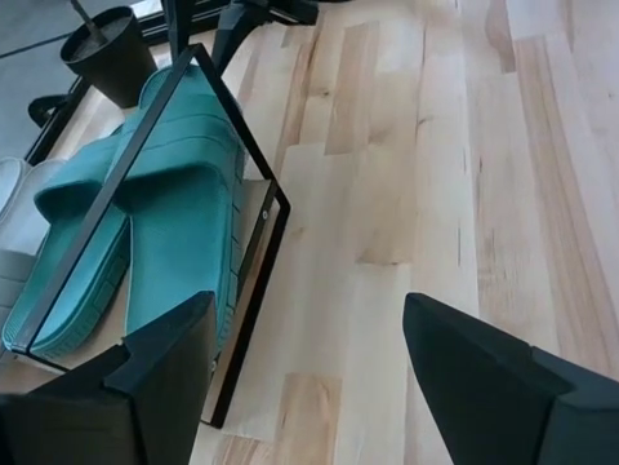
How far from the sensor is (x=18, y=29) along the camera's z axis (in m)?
3.660

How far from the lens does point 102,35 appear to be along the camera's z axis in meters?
0.547

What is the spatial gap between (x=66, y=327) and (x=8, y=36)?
4657 millimetres

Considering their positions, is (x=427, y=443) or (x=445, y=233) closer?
(x=427, y=443)

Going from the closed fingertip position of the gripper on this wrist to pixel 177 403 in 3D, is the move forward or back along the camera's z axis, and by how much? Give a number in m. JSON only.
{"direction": "back", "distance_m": 0.037}

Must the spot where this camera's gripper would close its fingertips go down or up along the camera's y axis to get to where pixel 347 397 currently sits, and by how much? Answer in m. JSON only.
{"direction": "down", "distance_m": 0.093}

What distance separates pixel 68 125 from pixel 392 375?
0.615m

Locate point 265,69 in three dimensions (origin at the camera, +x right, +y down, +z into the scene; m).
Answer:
(-0.059, -0.211, 0.539)

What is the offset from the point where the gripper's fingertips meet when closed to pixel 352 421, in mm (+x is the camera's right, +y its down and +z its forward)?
(28, 105, 169)

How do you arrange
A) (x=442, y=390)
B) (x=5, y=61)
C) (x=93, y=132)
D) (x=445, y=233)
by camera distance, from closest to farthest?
(x=442, y=390), (x=445, y=233), (x=93, y=132), (x=5, y=61)

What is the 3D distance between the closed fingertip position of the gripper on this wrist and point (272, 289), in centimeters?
24.6

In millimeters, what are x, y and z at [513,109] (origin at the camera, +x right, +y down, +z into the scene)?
(178, -108, 383)

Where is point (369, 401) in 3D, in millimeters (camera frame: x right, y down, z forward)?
(40, 113, 283)

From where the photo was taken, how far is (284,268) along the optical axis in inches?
14.21

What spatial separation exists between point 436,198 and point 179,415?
0.314m

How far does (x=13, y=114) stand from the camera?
274.9cm

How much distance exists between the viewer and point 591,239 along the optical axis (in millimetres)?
301

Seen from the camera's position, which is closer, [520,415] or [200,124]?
[520,415]

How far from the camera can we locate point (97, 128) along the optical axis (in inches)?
23.51

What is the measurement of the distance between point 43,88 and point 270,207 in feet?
10.648

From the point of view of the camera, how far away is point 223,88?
292 mm

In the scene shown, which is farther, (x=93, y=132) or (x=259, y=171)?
(x=93, y=132)

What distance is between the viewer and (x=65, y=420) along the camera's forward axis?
4.0 centimetres

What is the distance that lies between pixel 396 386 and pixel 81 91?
672 mm

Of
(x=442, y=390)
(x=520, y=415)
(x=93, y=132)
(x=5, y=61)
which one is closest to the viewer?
(x=520, y=415)

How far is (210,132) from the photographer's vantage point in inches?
11.62

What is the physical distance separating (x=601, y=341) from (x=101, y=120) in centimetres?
64.2
